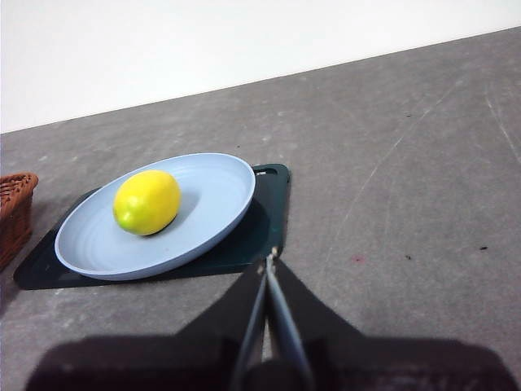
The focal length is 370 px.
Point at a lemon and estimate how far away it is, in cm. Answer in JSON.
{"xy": [147, 199], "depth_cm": 33.1}
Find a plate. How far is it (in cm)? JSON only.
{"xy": [216, 182], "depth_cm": 40.6}
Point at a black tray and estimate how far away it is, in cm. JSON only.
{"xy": [259, 231], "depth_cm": 33.1}
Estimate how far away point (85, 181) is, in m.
0.522
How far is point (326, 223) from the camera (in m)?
0.328
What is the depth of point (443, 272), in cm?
25.7
